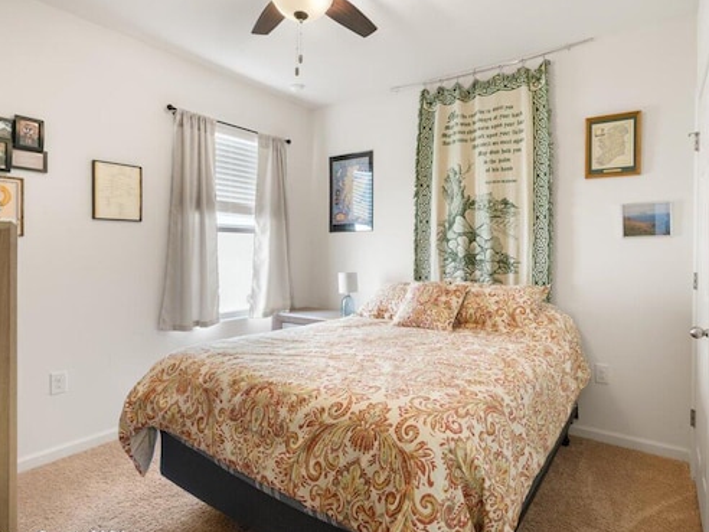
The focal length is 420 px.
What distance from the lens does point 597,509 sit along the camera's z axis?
6.21 ft

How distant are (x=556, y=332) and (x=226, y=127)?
2878 mm

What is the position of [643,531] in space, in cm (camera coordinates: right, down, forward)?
(125, 115, 173)

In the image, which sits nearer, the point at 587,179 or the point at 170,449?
the point at 170,449

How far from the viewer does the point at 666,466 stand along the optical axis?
2.27 meters

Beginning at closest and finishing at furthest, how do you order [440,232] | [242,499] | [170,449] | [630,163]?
[242,499], [170,449], [630,163], [440,232]

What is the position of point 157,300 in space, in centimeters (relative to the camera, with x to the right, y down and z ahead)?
(-138, 24, 309)

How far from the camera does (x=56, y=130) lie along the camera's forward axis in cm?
259

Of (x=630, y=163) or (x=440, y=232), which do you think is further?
(x=440, y=232)

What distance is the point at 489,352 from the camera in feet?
6.33

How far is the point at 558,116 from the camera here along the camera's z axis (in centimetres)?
277

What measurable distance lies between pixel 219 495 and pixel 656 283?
2.62m

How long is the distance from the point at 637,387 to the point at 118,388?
3.35 meters

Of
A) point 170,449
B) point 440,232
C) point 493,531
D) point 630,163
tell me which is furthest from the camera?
point 440,232

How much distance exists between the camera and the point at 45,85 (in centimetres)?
254

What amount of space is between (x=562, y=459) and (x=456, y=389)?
152 cm

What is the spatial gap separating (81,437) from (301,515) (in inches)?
77.2

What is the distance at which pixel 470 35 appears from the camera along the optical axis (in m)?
2.61

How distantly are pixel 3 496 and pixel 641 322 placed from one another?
2978 mm

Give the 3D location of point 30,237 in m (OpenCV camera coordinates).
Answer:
(-1.80, -0.16, 2.49)

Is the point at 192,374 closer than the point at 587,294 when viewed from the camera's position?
Yes

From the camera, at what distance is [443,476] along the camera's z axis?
1.10m

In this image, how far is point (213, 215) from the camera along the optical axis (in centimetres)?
329
